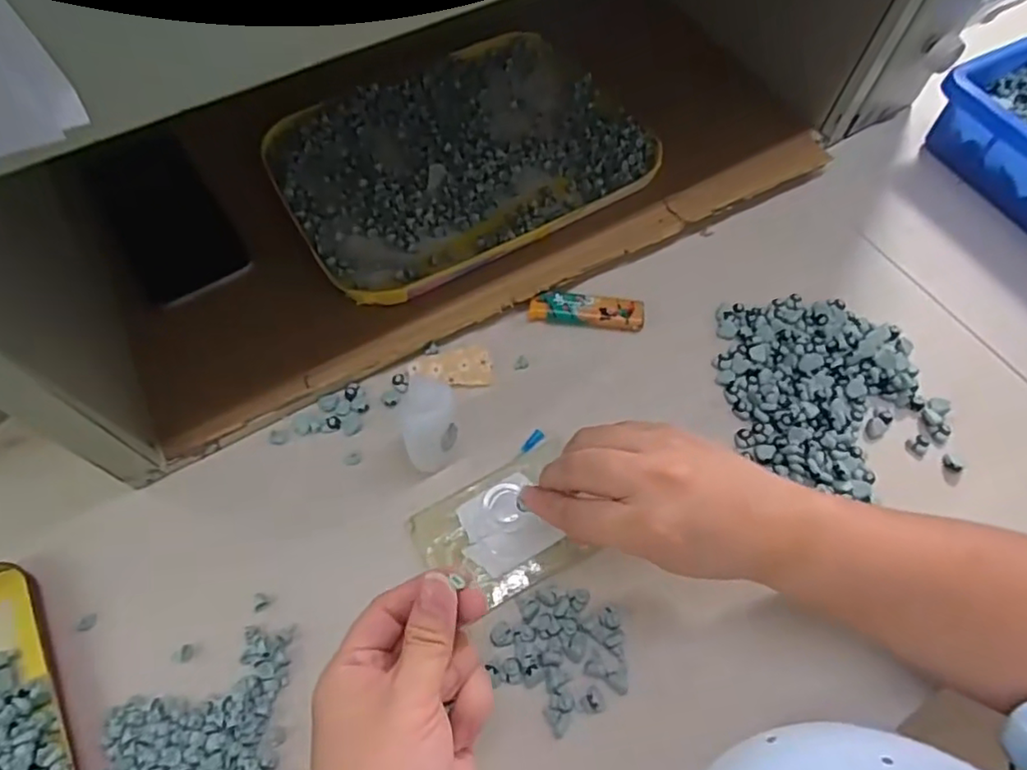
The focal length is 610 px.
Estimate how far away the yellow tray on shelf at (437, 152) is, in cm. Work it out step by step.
Edge pixels: (302, 239), (608, 96)
Actual size: about 26.3 cm
Apparent size = sqrt((608 - 302)^2 + (239 - 96)^2) = 338 px
Distance from the camera = focal length * actual size / apparent size = 610 * 26.3 / 338 = 47.5 cm
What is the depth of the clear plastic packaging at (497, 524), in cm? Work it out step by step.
Edge pixels: (410, 532), (561, 447)
Actual size: about 10.1 cm
Apparent size = sqrt((561 - 410)^2 + (532 - 447)^2) = 173 px
Distance from the camera = focal length * actual size / apparent size = 610 * 10.1 / 173 = 35.6 cm
